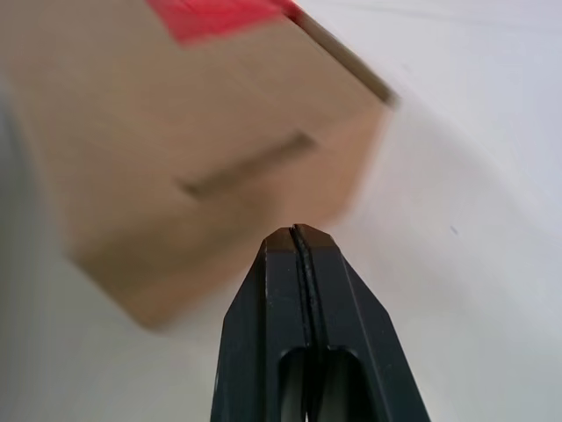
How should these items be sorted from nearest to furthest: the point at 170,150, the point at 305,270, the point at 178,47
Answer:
1. the point at 305,270
2. the point at 170,150
3. the point at 178,47

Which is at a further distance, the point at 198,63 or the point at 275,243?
the point at 198,63

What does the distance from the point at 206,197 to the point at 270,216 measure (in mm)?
24

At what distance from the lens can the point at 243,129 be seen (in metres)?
0.10

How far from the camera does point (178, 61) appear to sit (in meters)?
0.11

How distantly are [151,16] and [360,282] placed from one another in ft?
0.38

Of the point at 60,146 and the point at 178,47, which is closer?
the point at 60,146

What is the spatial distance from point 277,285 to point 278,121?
52 millimetres

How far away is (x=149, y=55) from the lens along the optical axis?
0.11 m

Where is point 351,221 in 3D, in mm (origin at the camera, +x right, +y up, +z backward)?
(30, -5, -138)

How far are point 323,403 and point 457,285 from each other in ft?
0.29

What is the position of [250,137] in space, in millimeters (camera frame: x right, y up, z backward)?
(-7, 20, -95)

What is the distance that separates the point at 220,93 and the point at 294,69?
2.6 centimetres

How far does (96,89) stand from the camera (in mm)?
101

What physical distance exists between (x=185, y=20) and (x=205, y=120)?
5.0 cm

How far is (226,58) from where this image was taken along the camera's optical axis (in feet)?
0.37

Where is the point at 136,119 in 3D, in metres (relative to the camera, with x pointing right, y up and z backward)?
(-0.038, 0.025, -0.095)

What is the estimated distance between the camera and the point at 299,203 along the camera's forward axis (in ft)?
0.36

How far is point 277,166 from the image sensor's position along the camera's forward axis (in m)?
0.09

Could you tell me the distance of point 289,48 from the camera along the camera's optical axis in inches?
4.62

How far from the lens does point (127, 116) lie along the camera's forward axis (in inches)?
3.76

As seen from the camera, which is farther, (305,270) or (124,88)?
(124,88)

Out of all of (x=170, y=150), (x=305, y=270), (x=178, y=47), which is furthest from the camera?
(x=178, y=47)
